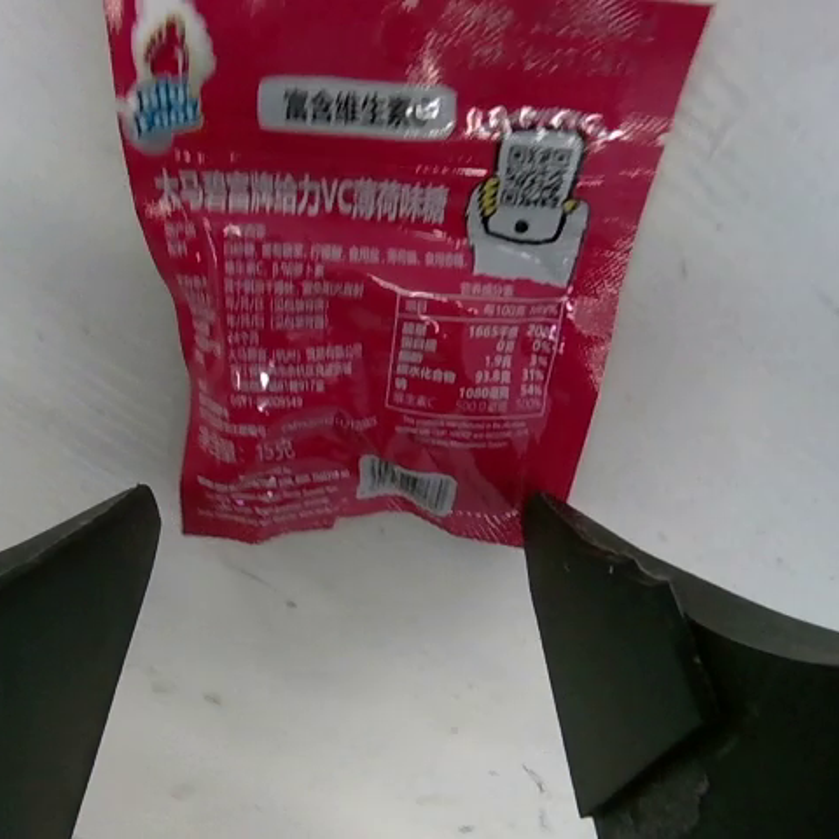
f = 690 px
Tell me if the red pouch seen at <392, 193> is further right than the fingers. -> yes
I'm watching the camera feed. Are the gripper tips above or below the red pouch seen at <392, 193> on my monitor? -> below
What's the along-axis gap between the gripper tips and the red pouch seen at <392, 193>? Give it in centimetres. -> 1.6
